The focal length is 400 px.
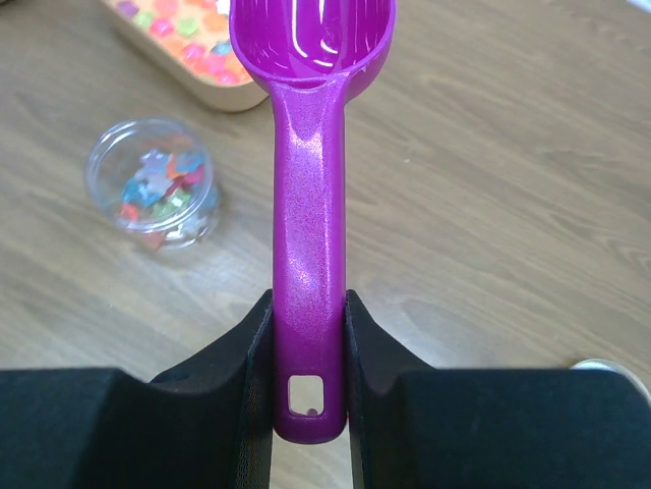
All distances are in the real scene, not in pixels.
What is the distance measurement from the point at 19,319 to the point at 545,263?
43.0cm

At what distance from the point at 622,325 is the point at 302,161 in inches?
14.13

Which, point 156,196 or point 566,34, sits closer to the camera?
point 156,196

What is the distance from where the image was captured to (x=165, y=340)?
30.2 centimetres

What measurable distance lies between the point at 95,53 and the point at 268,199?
8.41 inches

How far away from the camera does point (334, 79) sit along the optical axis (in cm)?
12.4

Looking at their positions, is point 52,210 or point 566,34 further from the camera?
point 566,34

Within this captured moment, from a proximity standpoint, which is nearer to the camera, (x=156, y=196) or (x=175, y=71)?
(x=156, y=196)

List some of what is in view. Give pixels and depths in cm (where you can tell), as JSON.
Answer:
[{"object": "white lid", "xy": [610, 368]}, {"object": "magenta scoop", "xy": [309, 233], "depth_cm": 11.9}, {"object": "small clear cup", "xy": [159, 183]}]

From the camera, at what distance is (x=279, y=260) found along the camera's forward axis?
12.0 cm

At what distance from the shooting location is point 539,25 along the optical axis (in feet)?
1.414

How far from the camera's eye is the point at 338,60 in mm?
157

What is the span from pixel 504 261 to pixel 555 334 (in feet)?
0.244

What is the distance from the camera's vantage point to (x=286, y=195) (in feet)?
0.398

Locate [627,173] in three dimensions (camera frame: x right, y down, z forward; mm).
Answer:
(295, -72, 390)

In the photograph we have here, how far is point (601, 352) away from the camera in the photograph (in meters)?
0.336

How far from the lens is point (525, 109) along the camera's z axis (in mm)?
398

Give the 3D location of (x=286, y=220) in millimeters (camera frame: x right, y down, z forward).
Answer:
(-13, -8, 120)
